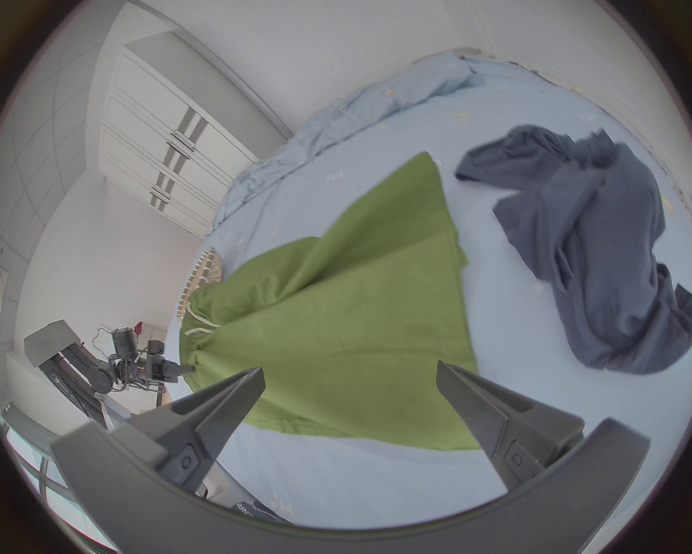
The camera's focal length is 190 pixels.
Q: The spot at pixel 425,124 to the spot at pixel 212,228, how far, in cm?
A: I get 126.9 cm.
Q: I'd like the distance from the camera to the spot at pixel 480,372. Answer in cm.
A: I'd say 13.3 cm.
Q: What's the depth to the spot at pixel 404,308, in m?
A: I'd estimate 0.175 m.
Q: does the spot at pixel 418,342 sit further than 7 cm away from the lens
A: yes
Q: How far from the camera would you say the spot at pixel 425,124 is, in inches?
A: Depth: 13.2 in.
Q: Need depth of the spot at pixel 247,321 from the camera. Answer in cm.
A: The depth is 25.8 cm.
